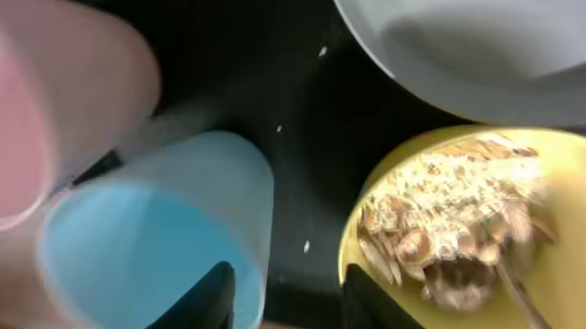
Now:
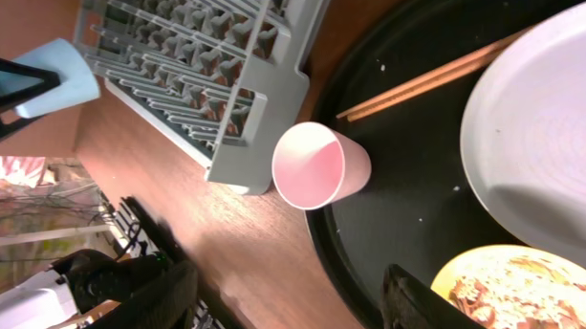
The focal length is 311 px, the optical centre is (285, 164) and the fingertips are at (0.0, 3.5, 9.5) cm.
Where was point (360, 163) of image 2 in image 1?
[114, 59]
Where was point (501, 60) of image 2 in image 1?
out of view
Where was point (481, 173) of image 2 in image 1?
[362, 10]
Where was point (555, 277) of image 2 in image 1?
[492, 151]
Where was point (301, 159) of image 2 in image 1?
out of view
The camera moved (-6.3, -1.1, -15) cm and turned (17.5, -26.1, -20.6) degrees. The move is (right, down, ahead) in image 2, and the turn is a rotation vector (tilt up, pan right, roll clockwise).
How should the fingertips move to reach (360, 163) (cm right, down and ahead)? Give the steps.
Same point in image 1: (114, 59)
Lens distortion: small
Without the rotation = (114, 59) rotated by (-17.5, 26.1, 20.6) degrees = (297, 142)
Shift in x = 297 − 360 = -63 px
Pixels from centre = 297 − 285 = 12 px
Depth = (focal length × move right − pixels from centre × move ahead) ÷ shift = (311 × (-6.3) − 12 × (-15)) ÷ (-63) = (-1959.3 − (-180)) ÷ (-63) = -1779.3 ÷ (-63) = 28.2 cm
Right of the camera = (x − centre x) × depth ÷ focal length = (360 − 285) × 28.2 ÷ 311 = 6.8 cm
Down from the camera = (y − centre y) × depth ÷ focal length = (163 − 164) × 28.2 ÷ 311 = -0.1 cm
From the fingertips = (right, down, depth) − fingertips = (6.8, -0.1, 28.2) − (0.0, 3.5, 9.5) = (6.8, -3.6, 18.7) cm
Would closing now pinch that exact spot? no
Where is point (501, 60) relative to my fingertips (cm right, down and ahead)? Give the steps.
Same point in image 1: out of view, so can't triangulate
Depth ≈ 24.3 cm
Right of the camera = (x − centre x) × depth ÷ focal length = (501 − 285) × 24.3 ÷ 311 = 16.9 cm
Down from the camera = (y − centre y) × depth ÷ focal length = (60 − 164) × 24.3 ÷ 311 = -8.1 cm
From the fingertips = (right, down, depth) − fingertips = (16.9, -8.1, 24.3) − (0.0, 3.5, 9.5) = (16.9, -11.6, 14.8) cm
Would closing now pinch that exact spot? no
